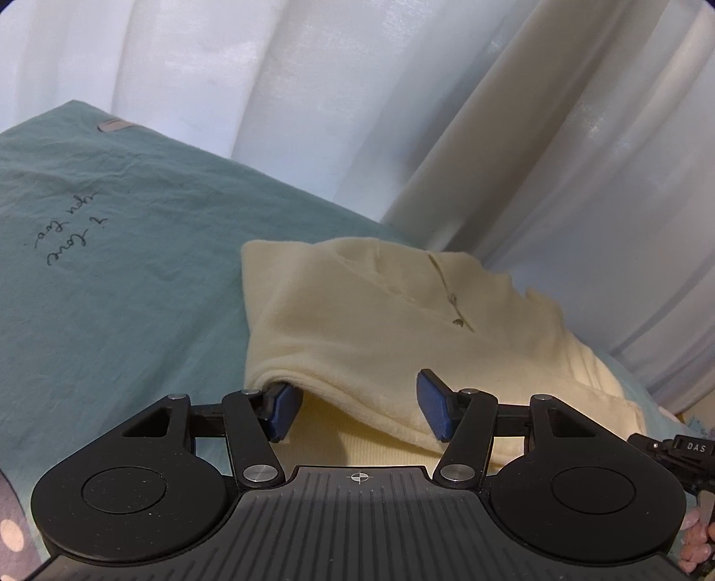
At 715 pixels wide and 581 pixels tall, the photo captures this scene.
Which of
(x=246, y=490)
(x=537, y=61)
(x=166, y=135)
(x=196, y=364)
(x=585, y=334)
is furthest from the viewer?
(x=585, y=334)

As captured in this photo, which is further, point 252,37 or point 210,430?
point 252,37

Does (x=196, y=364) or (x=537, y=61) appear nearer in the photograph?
(x=196, y=364)

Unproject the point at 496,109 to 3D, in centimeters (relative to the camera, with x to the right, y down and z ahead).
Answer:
(13.3, -17.6, 25.9)

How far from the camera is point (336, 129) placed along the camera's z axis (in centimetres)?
31.2

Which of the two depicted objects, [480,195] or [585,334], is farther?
[585,334]

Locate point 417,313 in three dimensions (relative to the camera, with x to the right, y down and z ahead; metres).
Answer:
(0.043, 0.013, 0.233)

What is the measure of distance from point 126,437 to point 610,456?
11.6 cm

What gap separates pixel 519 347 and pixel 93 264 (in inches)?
13.86

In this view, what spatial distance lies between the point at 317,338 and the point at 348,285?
0.06 metres

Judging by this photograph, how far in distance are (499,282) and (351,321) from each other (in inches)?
8.10

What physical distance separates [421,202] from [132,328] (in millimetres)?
297

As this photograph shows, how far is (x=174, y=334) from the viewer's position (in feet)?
0.55

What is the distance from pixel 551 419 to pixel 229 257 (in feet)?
0.70

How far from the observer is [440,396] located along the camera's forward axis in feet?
0.36

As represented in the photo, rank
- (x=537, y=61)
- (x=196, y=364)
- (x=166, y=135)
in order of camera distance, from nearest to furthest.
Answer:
(x=196, y=364) → (x=537, y=61) → (x=166, y=135)

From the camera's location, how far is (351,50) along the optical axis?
9.97 inches

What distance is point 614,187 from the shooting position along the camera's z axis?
29.7 cm

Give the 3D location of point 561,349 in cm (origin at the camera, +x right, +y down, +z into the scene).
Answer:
(22.2, 5.7, 30.9)

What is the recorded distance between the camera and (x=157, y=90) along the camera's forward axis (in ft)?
0.93

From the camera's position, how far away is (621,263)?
0.36m

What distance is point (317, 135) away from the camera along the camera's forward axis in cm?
31.7

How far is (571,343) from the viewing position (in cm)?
33.2
